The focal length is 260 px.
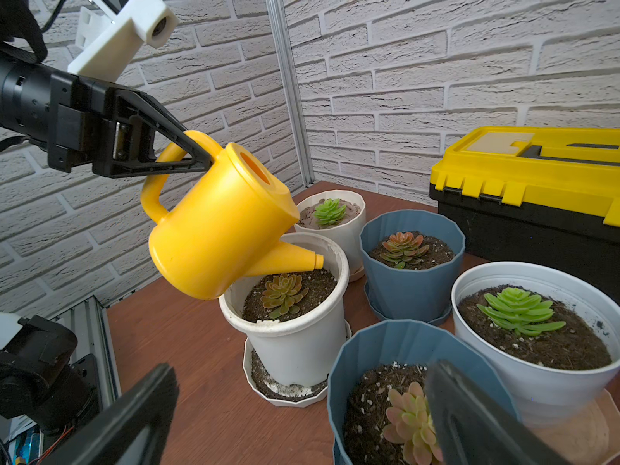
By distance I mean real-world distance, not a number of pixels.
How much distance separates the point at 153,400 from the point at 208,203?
17.2cm

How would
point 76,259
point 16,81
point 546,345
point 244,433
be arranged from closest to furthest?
point 16,81, point 546,345, point 244,433, point 76,259

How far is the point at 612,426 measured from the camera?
0.267 metres

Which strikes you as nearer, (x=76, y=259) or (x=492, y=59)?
(x=492, y=59)

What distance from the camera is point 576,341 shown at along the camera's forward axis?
0.827 ft

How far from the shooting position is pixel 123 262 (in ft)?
2.214

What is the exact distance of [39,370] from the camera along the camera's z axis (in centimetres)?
30.9

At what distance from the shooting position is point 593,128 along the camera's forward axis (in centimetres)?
39.8

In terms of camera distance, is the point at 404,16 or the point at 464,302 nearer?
the point at 464,302

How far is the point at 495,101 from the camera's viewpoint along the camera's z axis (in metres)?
0.500

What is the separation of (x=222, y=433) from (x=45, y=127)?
0.358m

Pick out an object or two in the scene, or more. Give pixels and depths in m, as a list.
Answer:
- blue pot [388,345]: 0.276 m

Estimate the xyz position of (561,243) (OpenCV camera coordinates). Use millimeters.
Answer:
(349, 14, 373)

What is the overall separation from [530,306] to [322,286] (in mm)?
227

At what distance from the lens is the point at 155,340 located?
49.1cm

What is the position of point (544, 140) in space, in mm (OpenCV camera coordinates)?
(367, -134, 418)

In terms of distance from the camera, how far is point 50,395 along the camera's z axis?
340 millimetres

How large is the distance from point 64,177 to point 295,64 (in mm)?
680
